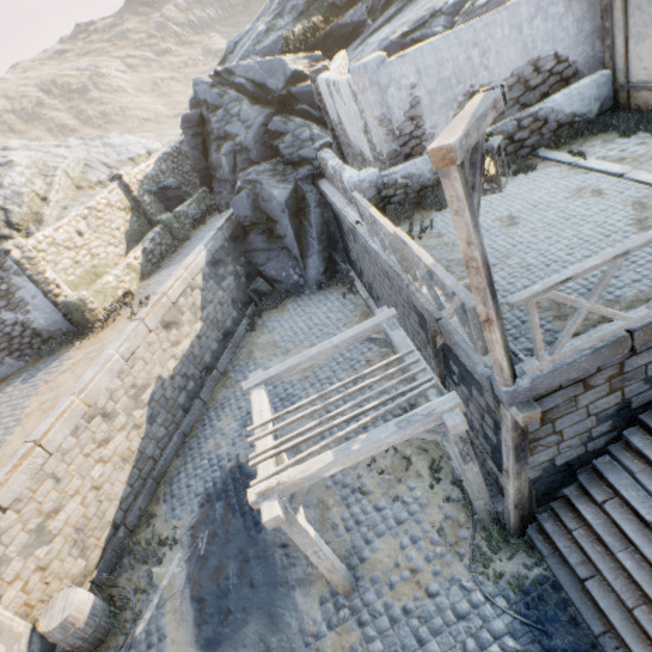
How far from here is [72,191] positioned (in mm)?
23396

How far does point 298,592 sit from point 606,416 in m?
6.05

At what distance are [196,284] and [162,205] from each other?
6.40 metres

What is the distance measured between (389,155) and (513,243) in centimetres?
448

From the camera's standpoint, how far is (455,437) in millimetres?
6180

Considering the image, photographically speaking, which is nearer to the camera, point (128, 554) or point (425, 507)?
point (425, 507)

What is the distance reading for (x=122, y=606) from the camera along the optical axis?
369 inches

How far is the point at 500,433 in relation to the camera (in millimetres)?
6591

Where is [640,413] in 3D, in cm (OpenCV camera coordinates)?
(446, 126, 622)

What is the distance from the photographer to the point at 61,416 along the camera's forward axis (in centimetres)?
1048

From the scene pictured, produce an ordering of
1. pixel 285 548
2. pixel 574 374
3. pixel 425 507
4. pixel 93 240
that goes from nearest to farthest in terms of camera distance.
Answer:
pixel 574 374, pixel 425 507, pixel 285 548, pixel 93 240

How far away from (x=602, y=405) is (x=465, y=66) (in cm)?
812

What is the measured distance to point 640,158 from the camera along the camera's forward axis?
866 centimetres

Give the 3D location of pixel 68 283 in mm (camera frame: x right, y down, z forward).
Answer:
(-8577, -1354, 15329)

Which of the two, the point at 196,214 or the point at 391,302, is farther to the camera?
the point at 196,214

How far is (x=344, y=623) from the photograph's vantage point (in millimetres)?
7131

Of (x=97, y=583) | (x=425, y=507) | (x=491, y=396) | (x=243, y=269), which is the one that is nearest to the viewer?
(x=491, y=396)

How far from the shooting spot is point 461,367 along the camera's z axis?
24.8 feet

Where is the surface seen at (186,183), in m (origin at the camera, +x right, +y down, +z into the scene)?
(-6.65, -6.67, 22.34)

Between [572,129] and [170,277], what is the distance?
1214 centimetres

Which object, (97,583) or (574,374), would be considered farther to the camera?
(97,583)

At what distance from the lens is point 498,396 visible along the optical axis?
590 centimetres

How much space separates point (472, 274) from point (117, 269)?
48.2 ft
